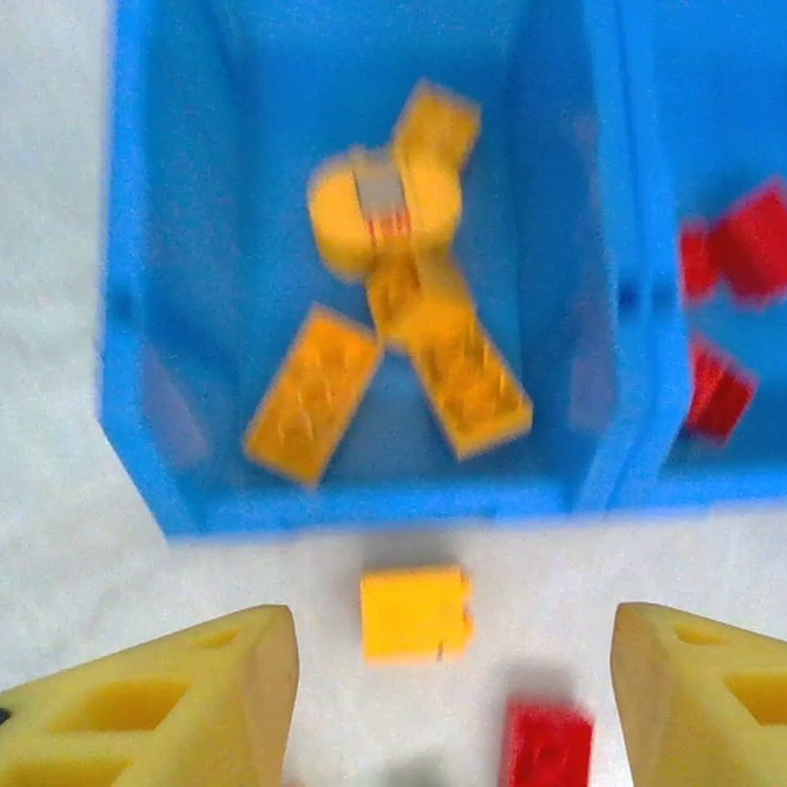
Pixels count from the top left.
Q1. how far is the orange brick at pixel column 417, row 612 in front of gripper along the direction its pointing
A1. About 11.6 cm, forward only.

Q2. How far are the pincers' tips from the red brick at pixel column 548, row 746?
A2. Looks like 19.5 cm.

Q3. The orange brick at pixel column 417, row 612, left of the hand or right of it?
A3. I'd say left.

